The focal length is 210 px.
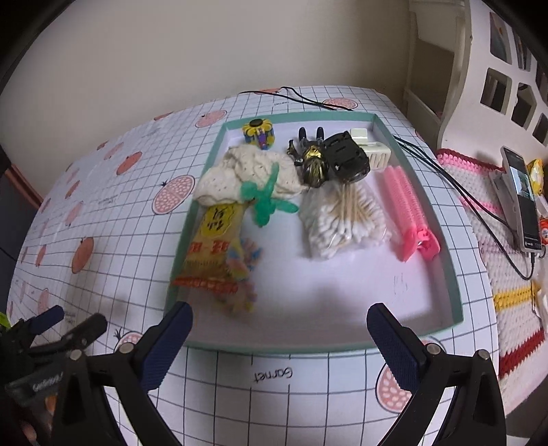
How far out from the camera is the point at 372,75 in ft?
1.208

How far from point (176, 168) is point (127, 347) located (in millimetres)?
292

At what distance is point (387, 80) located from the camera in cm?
37.0

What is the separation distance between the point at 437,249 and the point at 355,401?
0.139 meters

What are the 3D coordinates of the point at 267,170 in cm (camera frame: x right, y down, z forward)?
(-0.9, -6.2, 17.7)

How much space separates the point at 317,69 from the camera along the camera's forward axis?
38.2cm

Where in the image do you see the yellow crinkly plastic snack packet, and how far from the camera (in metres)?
(212, 247), 0.157 metres

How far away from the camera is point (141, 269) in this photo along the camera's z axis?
20.2 centimetres

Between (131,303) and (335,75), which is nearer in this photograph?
(131,303)

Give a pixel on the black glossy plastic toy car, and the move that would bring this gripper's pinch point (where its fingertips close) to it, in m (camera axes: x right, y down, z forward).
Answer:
[346, 158], offset (0.059, -0.110, 0.038)

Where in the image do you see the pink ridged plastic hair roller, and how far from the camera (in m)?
[407,209], 0.164 m

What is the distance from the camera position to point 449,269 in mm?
129

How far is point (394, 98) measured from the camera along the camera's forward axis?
1.343ft

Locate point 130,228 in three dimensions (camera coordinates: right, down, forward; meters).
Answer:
(-0.203, -0.019, 0.238)

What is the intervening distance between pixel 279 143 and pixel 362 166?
148 millimetres

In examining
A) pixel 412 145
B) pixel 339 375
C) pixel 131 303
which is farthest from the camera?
pixel 412 145

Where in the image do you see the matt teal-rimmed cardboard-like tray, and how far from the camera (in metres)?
(414,291), 0.150 metres

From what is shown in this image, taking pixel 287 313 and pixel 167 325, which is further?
pixel 287 313

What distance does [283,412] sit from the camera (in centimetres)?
12.0

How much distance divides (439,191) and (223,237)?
0.255 meters

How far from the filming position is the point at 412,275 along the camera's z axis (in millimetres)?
157
